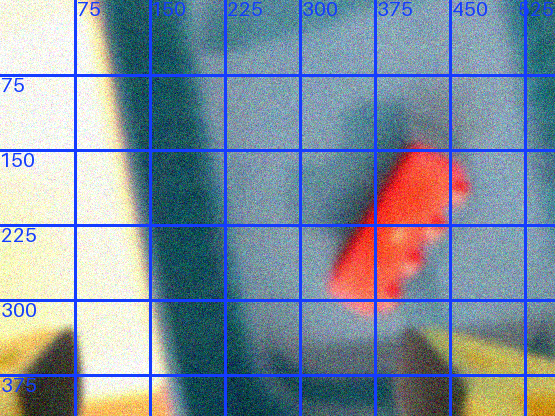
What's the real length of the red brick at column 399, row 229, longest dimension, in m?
0.067 m
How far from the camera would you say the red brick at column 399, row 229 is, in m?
0.210 m
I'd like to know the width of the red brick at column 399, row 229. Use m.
0.023 m
